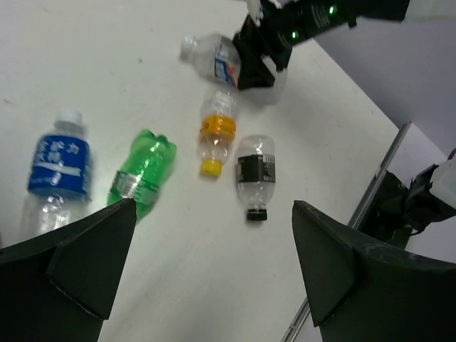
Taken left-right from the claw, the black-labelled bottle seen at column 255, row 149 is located 55 millimetres right.
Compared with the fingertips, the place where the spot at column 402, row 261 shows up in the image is lower.
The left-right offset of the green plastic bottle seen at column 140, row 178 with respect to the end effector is 101 millimetres left.
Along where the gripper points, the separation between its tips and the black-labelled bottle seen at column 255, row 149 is 223 millimetres.
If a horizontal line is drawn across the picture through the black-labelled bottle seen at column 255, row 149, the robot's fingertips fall below it.
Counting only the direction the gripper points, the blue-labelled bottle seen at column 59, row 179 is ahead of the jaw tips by 117 millimetres.
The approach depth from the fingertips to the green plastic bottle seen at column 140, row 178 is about 139 millimetres.
